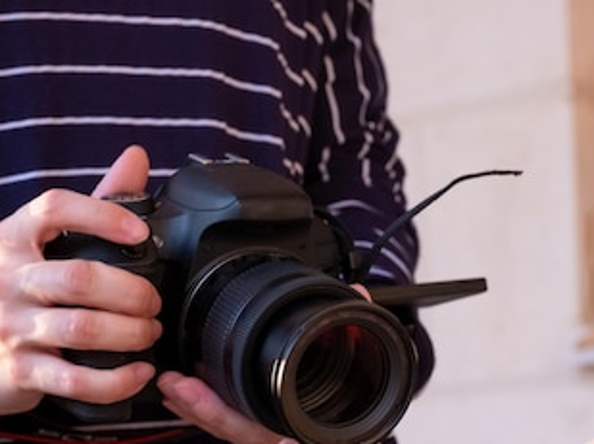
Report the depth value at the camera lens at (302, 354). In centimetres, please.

131.3cm

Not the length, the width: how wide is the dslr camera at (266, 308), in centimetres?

14.1cm

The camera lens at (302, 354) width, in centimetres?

7.8cm

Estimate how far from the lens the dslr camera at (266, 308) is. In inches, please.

50.3in

